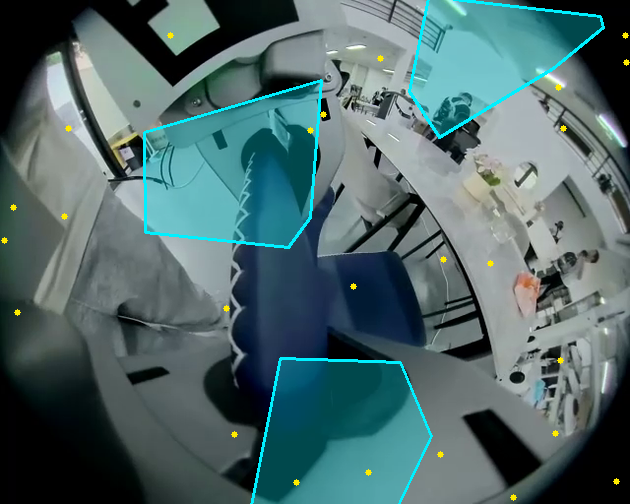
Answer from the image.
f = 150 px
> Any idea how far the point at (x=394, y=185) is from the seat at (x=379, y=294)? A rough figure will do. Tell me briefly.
381 millimeters or so.
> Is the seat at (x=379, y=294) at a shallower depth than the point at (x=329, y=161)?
Nope.
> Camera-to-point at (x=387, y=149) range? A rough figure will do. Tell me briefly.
Maybe 380 millimeters.
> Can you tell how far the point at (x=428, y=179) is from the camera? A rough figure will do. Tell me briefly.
That's 327 millimeters.
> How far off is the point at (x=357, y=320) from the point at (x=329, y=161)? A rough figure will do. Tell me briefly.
Close to 427 millimeters.
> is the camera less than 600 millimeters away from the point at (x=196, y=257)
Nope.
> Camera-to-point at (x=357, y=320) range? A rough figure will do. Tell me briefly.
That's 411 millimeters.
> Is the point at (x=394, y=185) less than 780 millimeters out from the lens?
Yep.
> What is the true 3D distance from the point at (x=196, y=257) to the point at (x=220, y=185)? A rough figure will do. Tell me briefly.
approx 768 millimeters
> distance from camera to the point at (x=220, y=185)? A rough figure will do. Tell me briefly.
Estimated at 1228 millimeters.
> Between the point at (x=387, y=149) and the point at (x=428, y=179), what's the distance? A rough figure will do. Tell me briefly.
~160 millimeters
